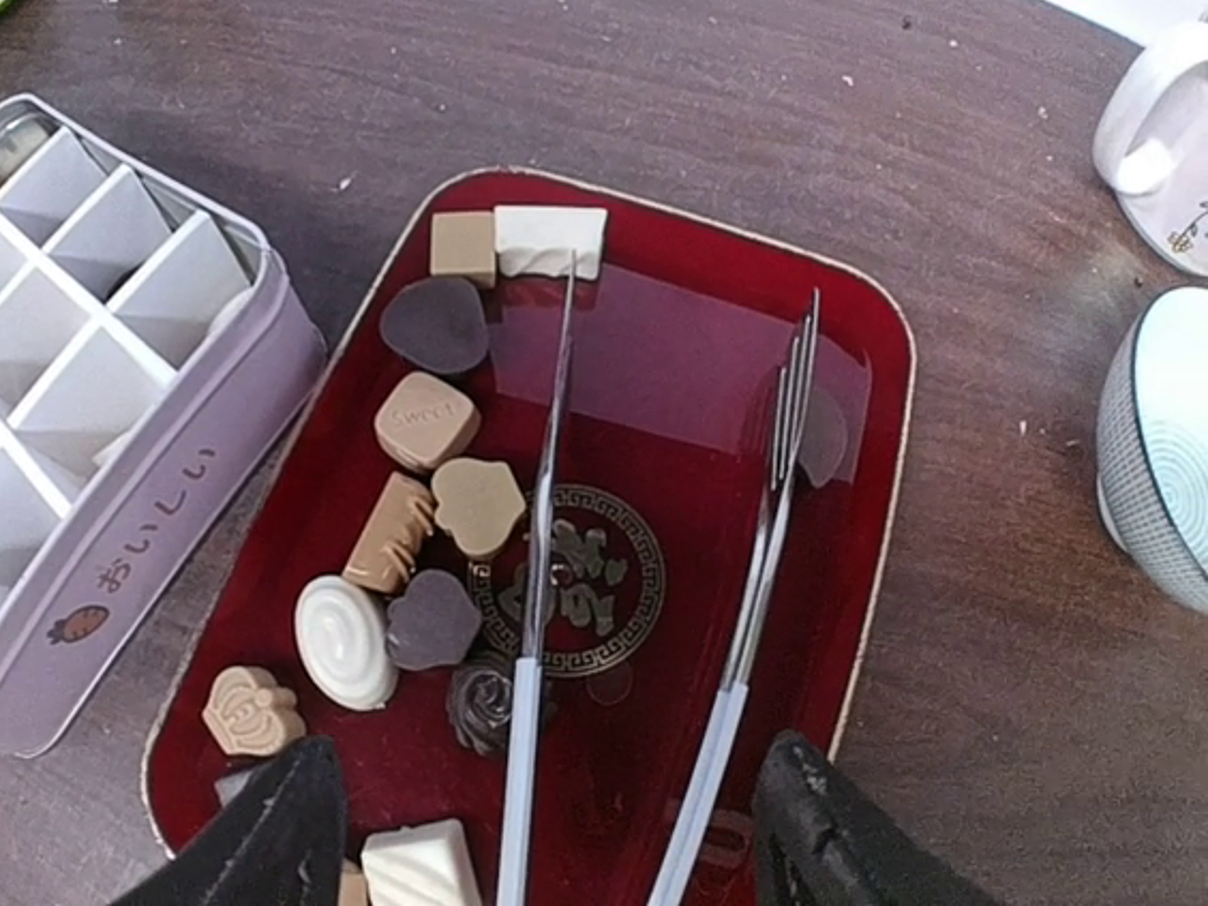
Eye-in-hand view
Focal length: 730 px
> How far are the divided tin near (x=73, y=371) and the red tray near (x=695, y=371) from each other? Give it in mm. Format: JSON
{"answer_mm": 189}
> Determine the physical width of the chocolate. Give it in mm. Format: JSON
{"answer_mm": 27}
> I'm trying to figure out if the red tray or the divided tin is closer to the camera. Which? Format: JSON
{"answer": "divided tin"}
